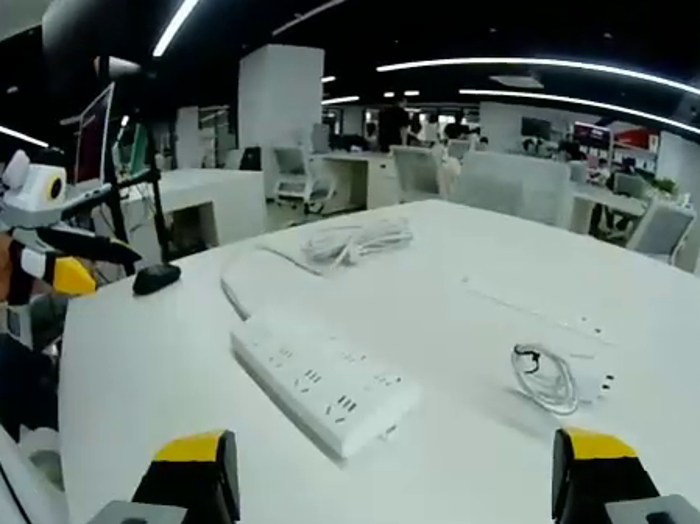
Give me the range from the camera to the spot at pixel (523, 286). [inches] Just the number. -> 19.3
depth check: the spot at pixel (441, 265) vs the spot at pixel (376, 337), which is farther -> spot at pixel (441, 265)
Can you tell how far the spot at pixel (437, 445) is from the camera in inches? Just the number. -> 9.0
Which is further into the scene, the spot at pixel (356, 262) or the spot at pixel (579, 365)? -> spot at pixel (356, 262)
